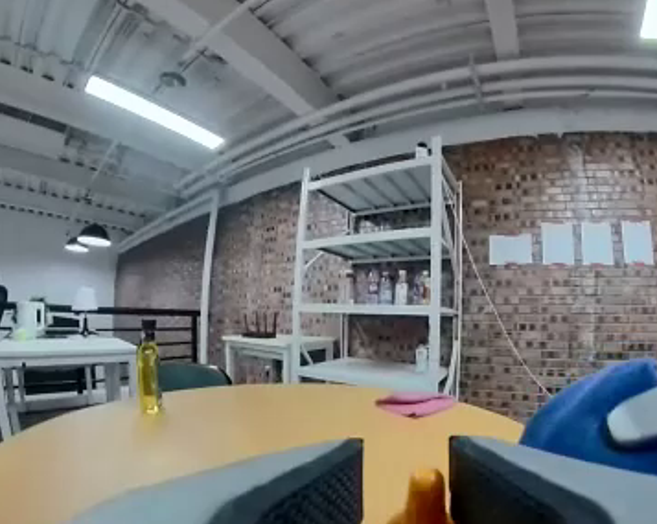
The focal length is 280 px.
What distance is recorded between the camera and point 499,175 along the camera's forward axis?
1.78 m

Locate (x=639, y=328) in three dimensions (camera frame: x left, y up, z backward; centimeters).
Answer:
(-188.8, -34.4, -100.3)

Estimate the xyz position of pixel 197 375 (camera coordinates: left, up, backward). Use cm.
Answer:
(45.2, -36.2, -88.9)

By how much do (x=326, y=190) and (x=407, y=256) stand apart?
30.49 inches

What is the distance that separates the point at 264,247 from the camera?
317.6 cm

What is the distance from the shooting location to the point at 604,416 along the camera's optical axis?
83 mm

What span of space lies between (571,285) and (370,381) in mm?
1435

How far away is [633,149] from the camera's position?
1186 millimetres

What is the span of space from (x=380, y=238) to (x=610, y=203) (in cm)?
159.4

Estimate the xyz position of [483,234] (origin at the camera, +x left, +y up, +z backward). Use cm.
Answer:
(-107.5, 22.7, -178.0)

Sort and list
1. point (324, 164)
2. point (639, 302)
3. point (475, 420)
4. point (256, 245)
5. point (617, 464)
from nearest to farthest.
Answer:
point (617, 464) → point (475, 420) → point (639, 302) → point (324, 164) → point (256, 245)

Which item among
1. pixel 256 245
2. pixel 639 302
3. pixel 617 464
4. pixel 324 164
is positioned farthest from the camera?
pixel 256 245

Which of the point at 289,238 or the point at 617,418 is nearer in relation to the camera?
the point at 617,418

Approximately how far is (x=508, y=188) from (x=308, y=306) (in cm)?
162.9

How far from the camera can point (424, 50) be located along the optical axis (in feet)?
6.12

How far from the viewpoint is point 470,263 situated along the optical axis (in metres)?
1.80

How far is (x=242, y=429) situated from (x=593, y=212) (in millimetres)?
2189

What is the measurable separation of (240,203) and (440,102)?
8.534 feet

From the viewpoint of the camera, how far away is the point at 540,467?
2.03 inches

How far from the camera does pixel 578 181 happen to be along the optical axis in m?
1.42

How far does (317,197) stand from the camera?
9.306 feet

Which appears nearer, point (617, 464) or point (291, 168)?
point (617, 464)
